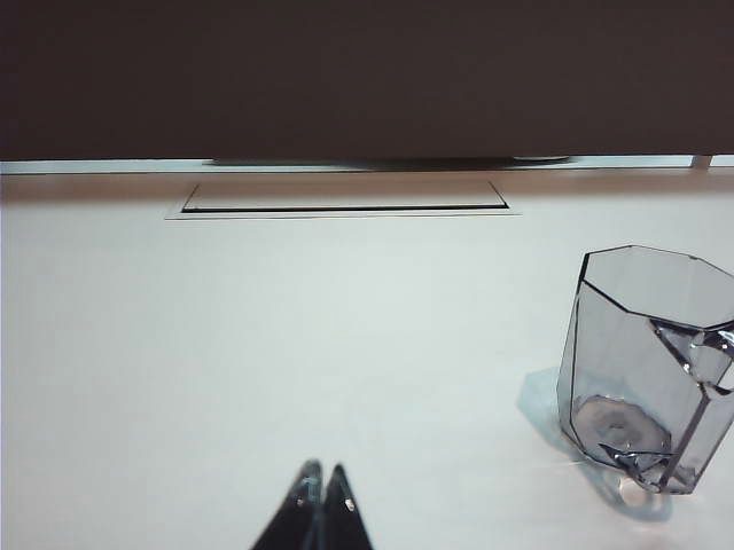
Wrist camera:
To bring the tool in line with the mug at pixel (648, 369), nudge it right.
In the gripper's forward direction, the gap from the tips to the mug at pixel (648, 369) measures 12.1 cm.
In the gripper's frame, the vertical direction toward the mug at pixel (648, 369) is down.
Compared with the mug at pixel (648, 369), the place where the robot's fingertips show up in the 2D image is lower.
